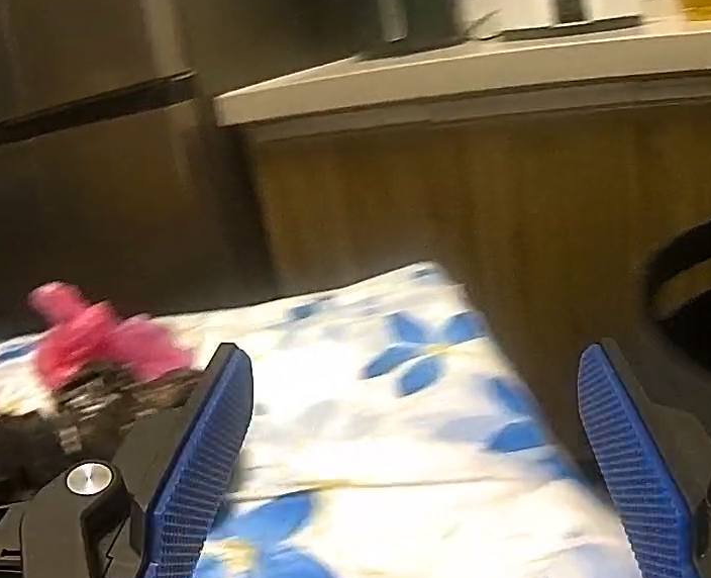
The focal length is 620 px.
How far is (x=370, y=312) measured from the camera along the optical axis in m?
0.518

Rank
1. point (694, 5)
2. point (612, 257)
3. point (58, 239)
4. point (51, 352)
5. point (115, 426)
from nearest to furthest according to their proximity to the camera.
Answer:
point (115, 426) → point (51, 352) → point (612, 257) → point (694, 5) → point (58, 239)

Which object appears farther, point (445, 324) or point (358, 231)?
point (358, 231)

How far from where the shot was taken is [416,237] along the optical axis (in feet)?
3.131

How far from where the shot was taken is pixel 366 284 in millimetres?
584

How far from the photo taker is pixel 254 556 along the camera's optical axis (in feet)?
0.885

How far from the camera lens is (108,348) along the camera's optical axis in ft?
1.266

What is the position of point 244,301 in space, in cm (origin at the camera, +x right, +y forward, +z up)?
(-18.6, 104.6, -2.3)

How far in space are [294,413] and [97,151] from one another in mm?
766

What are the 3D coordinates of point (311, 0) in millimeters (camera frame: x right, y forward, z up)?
(-102, 1223, 605)

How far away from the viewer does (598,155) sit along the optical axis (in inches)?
31.06

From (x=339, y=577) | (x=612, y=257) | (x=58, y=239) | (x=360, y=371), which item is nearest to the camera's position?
(x=339, y=577)

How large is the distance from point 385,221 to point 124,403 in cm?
70.8

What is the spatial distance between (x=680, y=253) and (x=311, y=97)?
69.2 centimetres

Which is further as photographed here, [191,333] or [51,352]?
[191,333]

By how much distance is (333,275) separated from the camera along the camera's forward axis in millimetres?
1053

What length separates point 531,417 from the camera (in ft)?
1.158

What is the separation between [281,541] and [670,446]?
23.1 centimetres

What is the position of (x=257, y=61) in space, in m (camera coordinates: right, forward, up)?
(-0.183, 1.063, 0.404)

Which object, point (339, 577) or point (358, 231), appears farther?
point (358, 231)

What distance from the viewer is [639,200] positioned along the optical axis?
2.596ft

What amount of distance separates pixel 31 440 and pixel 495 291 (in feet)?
2.524

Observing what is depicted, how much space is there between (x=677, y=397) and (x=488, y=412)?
14.6cm
